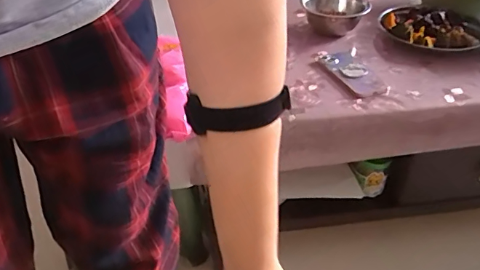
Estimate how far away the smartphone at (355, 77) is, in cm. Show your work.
Opposite edges: (326, 53), (375, 95)
Actual size parallel to the image plane ≈ 14.1 cm
Size in the image = √((375 − 326)² + (95 − 53)²) = 65 px
Focal length ≈ 440 px
Depth = focal length × actual size ÷ size in the image = 440 × 14.1 ÷ 65 = 95.4 cm
